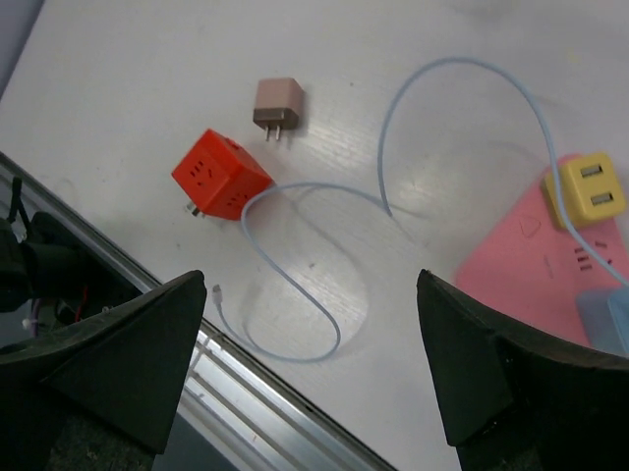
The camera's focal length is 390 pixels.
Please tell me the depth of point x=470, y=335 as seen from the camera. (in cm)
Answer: Roughly 9.4 cm.
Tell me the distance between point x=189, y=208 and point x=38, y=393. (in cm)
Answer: Roughly 38.0 cm.
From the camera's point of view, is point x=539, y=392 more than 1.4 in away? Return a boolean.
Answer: True
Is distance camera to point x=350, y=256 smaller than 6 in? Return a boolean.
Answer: False
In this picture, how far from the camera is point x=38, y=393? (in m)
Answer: Roughly 0.065 m.
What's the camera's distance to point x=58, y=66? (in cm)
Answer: Roughly 52.9 cm.
